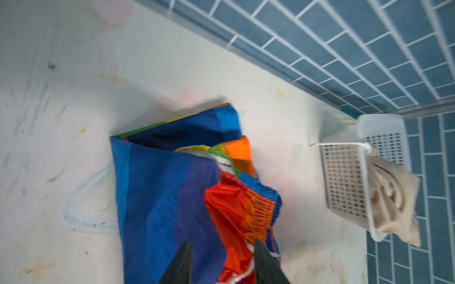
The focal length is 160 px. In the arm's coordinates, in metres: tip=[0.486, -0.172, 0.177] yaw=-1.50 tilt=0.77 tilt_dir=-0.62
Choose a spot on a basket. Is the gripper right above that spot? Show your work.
Basket: at (344, 184)
Going straight down, the gripper lands at: (171, 207)
Gap right in the picture ~ 0.415 m
Gap up in the picture ~ 0.006 m
Picture right, in the arm's axes = (cos(yaw), sin(yaw)) = (cos(-1.50), sin(-1.50)) = (0.071, -0.997)
Picture up, in the arm's axes = (-sin(yaw), cos(yaw)) = (0.997, 0.071)
Move = gap right * picture right + gap up * picture up = 0.415 * (0.071, -0.997) + 0.006 * (0.997, 0.071) = (0.035, -0.413) m
Goal = tip + move = (0.486, -0.172) + (0.035, -0.413) = (0.521, -0.585) m
Distance to move = sqrt(0.035**2 + (-0.413)**2) = 0.414 m
Lined up (within 0.02 m)? 0.414 >= 0.02, so no
